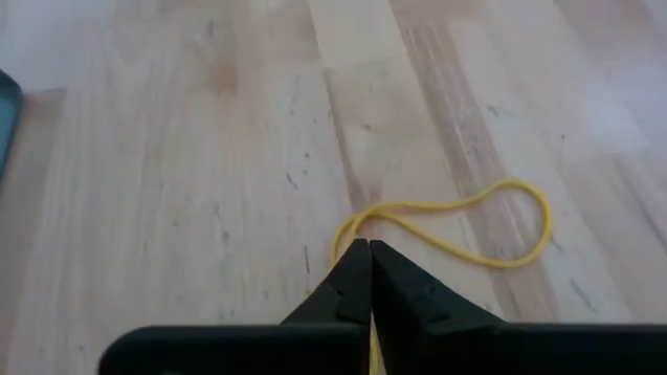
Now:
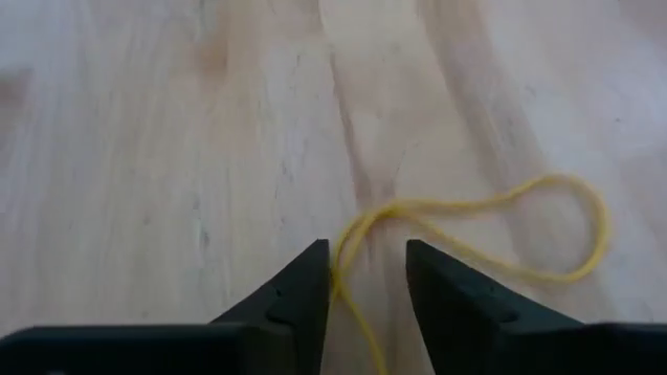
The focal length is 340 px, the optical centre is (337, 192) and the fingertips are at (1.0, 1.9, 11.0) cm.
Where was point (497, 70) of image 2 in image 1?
[468, 94]
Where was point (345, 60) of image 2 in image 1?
[339, 82]
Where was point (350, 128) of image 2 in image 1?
[343, 141]
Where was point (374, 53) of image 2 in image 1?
[364, 77]
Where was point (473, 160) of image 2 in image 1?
[445, 170]
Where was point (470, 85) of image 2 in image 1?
[445, 107]
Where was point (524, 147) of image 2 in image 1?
[486, 158]
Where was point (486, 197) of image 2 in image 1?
[455, 200]
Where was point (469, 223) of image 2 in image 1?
[441, 222]
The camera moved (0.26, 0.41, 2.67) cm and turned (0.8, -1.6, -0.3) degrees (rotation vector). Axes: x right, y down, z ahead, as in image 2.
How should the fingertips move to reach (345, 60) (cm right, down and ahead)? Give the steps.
Same point in image 1: (339, 82)
Lens distortion: small
Corrected for the turn = (339, 82) rotated by (-0.8, 1.6, 0.3) degrees = (349, 87)
Parallax in y = 87 − 60 = 27 px
Pixels from centre = 87 − 192 = -105 px
Depth = (focal length × move down − pixels from centre × move ahead) ÷ parallax = (340 × 0.41 − (-105) × 2.67) ÷ 27 = (139.4 − (-280.35)) ÷ 27 = 419.75 ÷ 27 = 15.5 cm
Right of the camera = (x − centre x) × depth ÷ focal length = (345 − 337) × 15.5 ÷ 340 = 0.4 cm
Down from the camera = (y − centre y) × depth ÷ focal length = (60 − 192) × 15.5 ÷ 340 = -6.0 cm
From the fingertips = (right, down, depth) − fingertips = (0.4, -6.0, 15.5) − (1.0, 1.9, 11.0) = (-0.6, -7.9, 4.5) cm
If I closed now, would that point be between the fingertips? no
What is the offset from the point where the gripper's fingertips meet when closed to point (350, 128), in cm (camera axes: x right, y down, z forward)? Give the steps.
Same point in image 1: (343, 141)
Lens distortion: small
Corrected for the turn = (343, 141) rotated by (-0.8, 1.6, 0.3) degrees = (353, 146)
Parallax in y = 146 − 128 = 18 px
Pixels from centre = 146 − 192 = -46 px
Depth = (focal length × move down − pixels from centre × move ahead) ÷ parallax = (340 × 0.41 − (-46) × 2.67) ÷ 18 = (139.4 − (-122.82)) ÷ 18 = 262.22 ÷ 18 = 14.6 cm
Right of the camera = (x − centre x) × depth ÷ focal length = (350 − 337) × 14.6 ÷ 340 = 0.6 cm
Down from the camera = (y − centre y) × depth ÷ focal length = (128 − 192) × 14.6 ÷ 340 = -2.7 cm
From the fingertips = (right, down, depth) − fingertips = (0.6, -2.7, 14.6) − (1.0, 1.9, 11.0) = (-0.4, -4.6, 3.6) cm
If I closed now, would that point be between the fingertips? no
